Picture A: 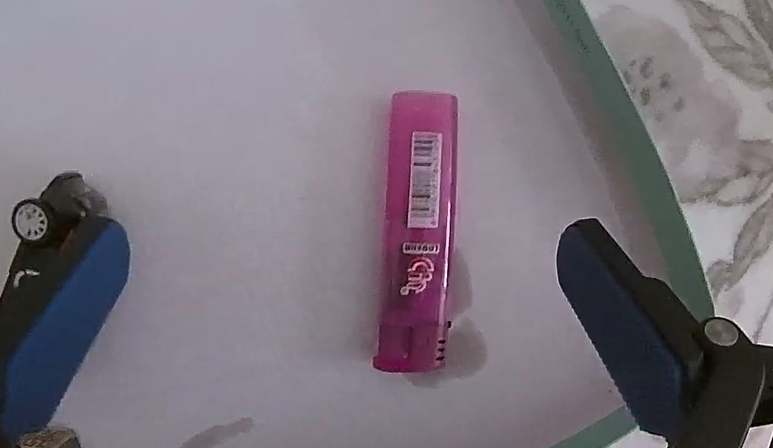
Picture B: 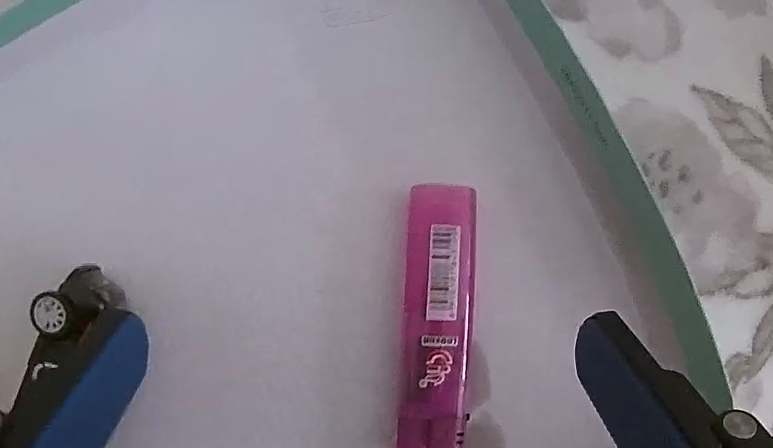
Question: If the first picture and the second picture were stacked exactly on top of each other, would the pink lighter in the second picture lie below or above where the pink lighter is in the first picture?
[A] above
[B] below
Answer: [B] below

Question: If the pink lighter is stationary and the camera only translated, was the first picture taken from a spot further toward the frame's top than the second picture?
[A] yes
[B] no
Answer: [B] no

